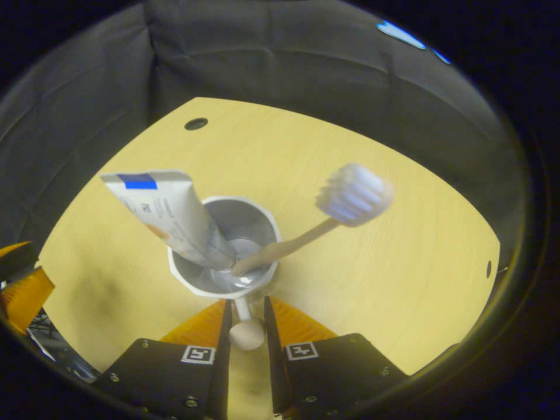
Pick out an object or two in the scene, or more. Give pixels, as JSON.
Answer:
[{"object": "toothpaste", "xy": [173, 219]}, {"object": "toothbrush", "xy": [354, 196]}]

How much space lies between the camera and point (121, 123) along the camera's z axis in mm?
484

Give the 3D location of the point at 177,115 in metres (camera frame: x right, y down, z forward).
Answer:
(-0.266, -0.301, 0.394)

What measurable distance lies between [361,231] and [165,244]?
0.28 metres

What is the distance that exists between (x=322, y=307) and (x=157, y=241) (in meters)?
0.25

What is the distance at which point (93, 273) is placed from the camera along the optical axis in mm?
177

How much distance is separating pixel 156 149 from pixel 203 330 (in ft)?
1.33

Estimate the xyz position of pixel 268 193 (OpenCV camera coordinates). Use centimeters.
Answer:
(-1.8, -2.7, 27.9)

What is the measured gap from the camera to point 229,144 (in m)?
0.33

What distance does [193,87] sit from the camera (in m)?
0.50

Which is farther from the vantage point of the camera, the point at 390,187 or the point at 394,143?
the point at 394,143

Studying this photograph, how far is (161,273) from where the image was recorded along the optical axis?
205 mm

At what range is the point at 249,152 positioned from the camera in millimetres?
321

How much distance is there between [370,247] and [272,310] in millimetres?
188

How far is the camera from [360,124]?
41.2cm

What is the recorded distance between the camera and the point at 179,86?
50.6 cm

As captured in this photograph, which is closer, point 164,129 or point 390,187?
point 390,187
